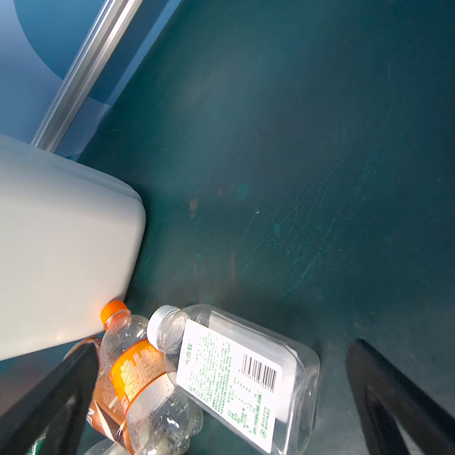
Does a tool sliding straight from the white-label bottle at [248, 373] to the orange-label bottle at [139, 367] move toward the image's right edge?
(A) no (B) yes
A
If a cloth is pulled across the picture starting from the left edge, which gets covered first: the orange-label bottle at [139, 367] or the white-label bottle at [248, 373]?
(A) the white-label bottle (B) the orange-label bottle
B
